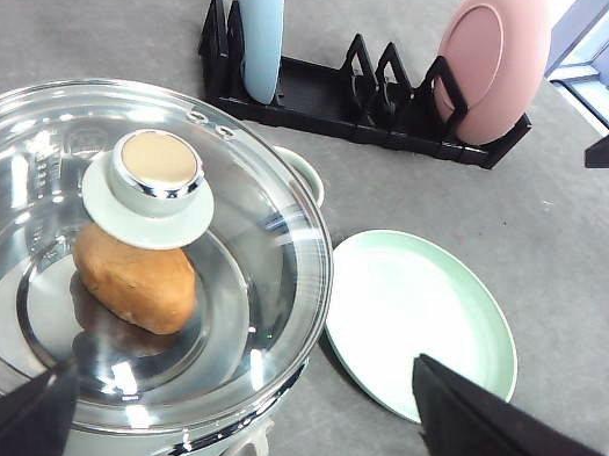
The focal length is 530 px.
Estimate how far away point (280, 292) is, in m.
0.372
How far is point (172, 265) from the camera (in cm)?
34.5
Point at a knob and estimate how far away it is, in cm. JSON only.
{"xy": [151, 181], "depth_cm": 26.0}
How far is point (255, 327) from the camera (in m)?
0.400
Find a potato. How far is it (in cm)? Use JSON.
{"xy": [136, 281], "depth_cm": 33.6}
